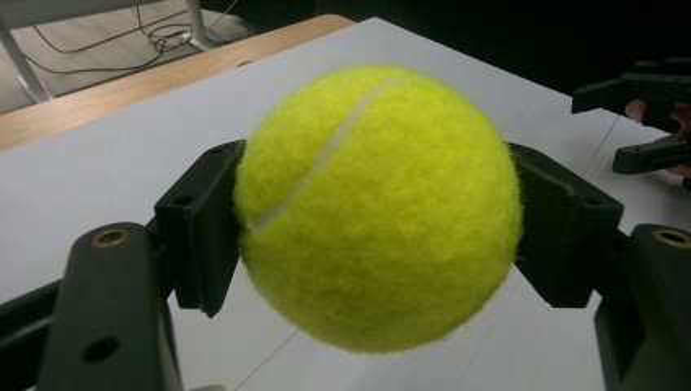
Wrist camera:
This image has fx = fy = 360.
Work out which of point (364, 18) and point (70, 25) is closer to the camera.

Point (364, 18) is in front.

What distance separates point (504, 294) from the camera?

25.4cm from the camera.

I'm trying to figure out if point (180, 75) or point (659, 180) is closer to the camera. Which?

Closer: point (659, 180)

Estimate depth: point (181, 137).

It's roughly 33.9cm from the lens.

Please tell me the depth of point (237, 92) as seen from the camera.

Somewhere near 40.7cm.

Length of the straight line joining point (504, 294) and point (180, 75)?

Around 45.5cm.

